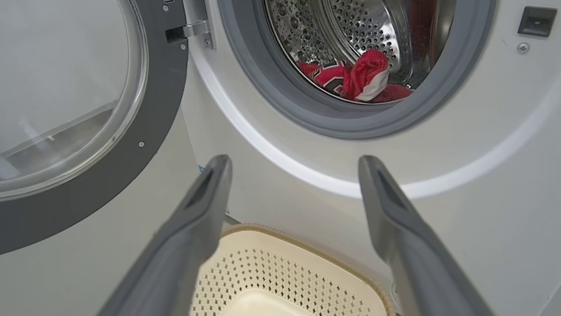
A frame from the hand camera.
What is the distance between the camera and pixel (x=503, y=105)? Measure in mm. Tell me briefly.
Pixel (x=503, y=105) sits about 268 millimeters away.
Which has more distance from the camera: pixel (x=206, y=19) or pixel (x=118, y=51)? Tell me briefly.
Pixel (x=206, y=19), by depth.
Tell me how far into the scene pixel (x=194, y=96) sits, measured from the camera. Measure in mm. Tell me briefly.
518 millimeters or so.
